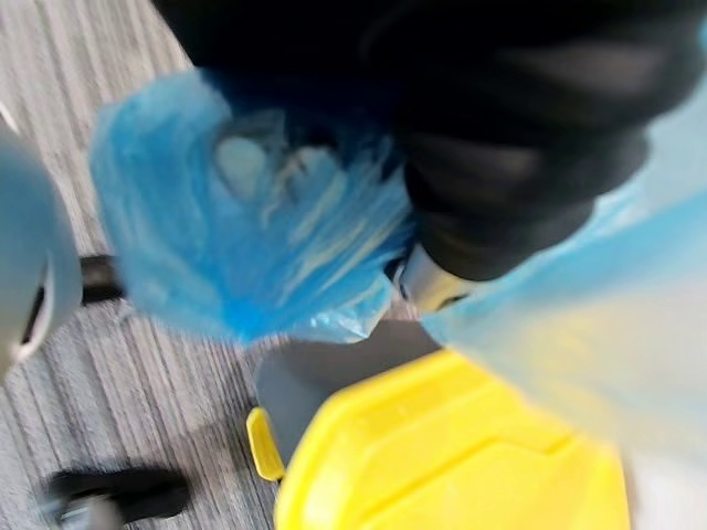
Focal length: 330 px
(1) Verify: the spot at pixel 530,235 has smaller depth from the camera than the spot at pixel 30,499.
Solution: yes
(2) quick q: the spot at pixel 208,486 under 100 centimetres from the cam?
Solution: yes
(3) how much behind the spot at pixel 336,438 is the spot at pixel 202,474
(in cm) Digits only.
Solution: 34.7
(4) Distance from camera: which is greater, the spot at pixel 329,478 or the spot at pixel 309,110?
Solution: spot at pixel 329,478
(5) For the log: distance between the spot at pixel 329,478 and the spot at pixel 208,486, in cm? Digits only.
Solution: 48.6
(6) Give me the direct distance from the spot at pixel 336,438 to the spot at pixel 530,235. (in cm) Digits only.
Solution: 17.5
